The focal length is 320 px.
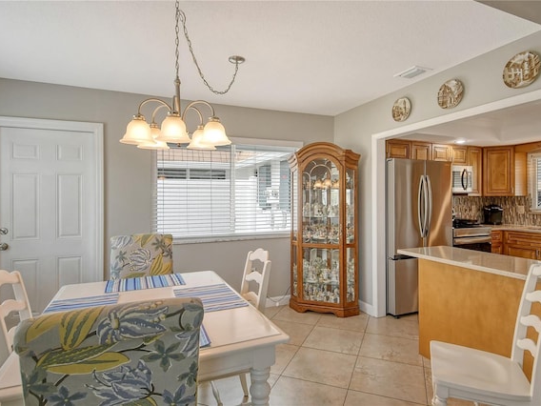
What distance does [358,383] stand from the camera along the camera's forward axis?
2.40 meters

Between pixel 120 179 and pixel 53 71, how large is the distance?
112cm

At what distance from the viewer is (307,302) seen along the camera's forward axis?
3917mm

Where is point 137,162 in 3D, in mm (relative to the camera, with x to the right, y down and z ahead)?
(-1424, -433, 3477)

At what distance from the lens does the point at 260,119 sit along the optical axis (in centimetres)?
406

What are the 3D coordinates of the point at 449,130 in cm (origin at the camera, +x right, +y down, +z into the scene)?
(223, -91, 405)

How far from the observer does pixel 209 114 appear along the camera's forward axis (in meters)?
3.80

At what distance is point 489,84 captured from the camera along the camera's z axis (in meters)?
2.47

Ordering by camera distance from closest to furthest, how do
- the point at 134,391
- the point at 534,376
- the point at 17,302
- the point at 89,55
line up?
1. the point at 134,391
2. the point at 534,376
3. the point at 17,302
4. the point at 89,55

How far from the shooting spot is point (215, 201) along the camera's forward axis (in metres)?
3.89

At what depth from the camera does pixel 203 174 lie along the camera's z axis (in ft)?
12.5

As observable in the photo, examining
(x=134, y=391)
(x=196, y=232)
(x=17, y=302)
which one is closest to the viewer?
(x=134, y=391)

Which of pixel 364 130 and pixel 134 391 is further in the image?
pixel 364 130

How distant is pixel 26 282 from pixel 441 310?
3731 millimetres

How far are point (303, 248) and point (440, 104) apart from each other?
83.3 inches

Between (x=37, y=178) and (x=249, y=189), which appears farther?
(x=249, y=189)

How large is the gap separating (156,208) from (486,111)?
10.5ft

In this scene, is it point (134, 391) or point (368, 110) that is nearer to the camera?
point (134, 391)

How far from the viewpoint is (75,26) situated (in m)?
2.12

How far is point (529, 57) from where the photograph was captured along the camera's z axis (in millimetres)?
2208

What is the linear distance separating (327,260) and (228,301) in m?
2.27

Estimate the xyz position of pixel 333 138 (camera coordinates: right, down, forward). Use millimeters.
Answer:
(874, -888, 4478)

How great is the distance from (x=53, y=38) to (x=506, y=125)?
4922mm
